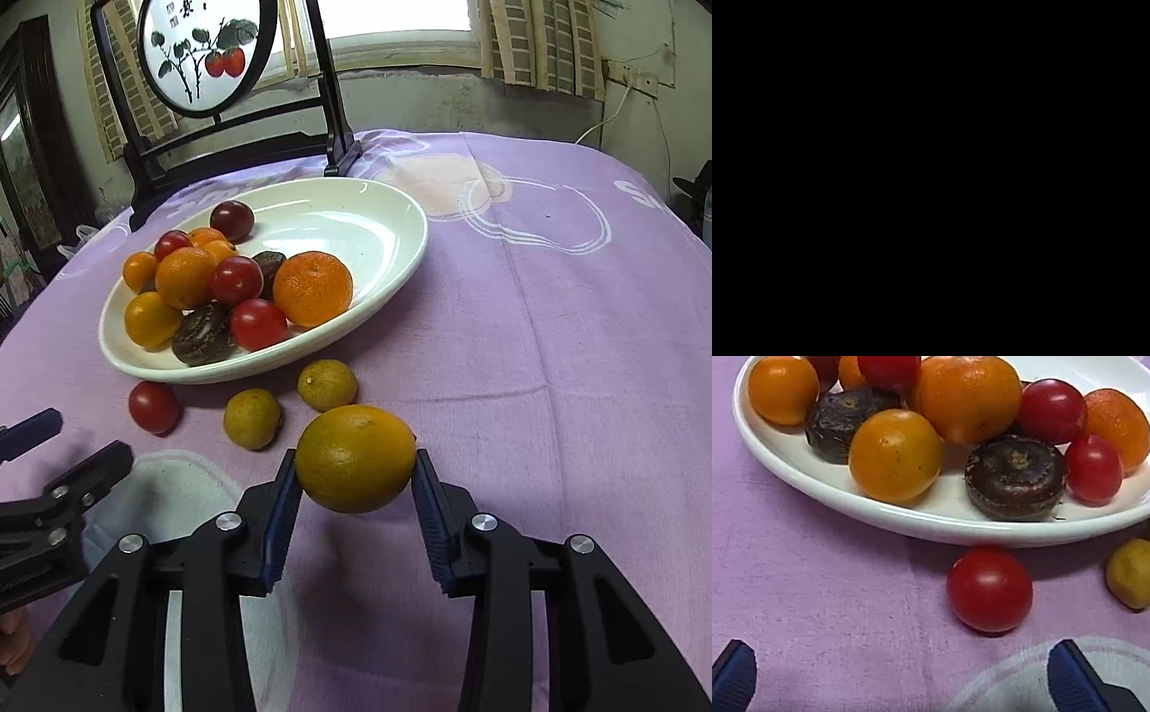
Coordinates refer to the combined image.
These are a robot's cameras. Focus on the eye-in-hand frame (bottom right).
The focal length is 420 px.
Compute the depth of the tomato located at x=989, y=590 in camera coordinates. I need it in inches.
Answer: 5.3
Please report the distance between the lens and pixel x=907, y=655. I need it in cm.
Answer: 14.0
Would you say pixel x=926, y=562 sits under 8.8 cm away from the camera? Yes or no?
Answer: no
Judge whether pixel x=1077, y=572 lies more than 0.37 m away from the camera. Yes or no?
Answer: no
